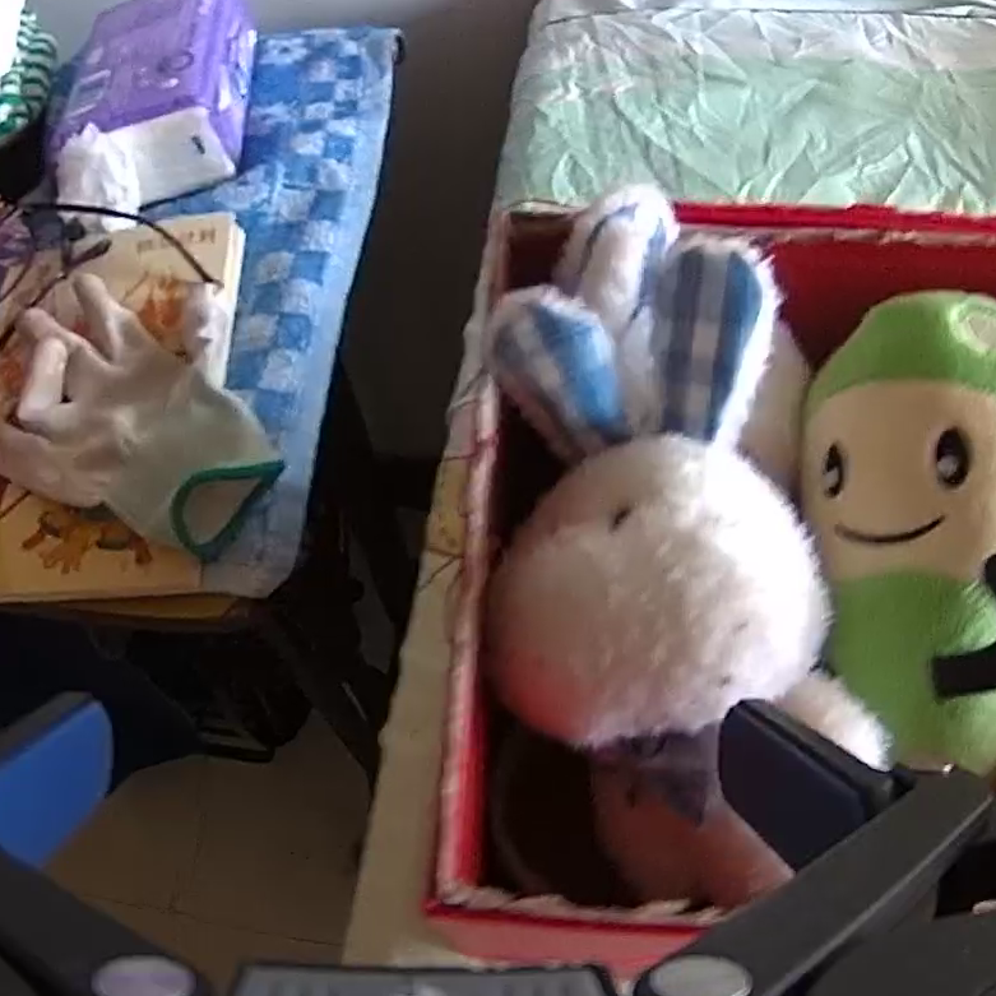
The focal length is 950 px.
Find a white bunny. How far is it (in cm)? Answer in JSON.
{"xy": [656, 596], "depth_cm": 18.8}
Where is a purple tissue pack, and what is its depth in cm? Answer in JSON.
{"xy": [167, 60], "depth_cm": 49.5}
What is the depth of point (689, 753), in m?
0.202
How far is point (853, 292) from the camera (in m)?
0.267
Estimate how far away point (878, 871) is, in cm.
7.3
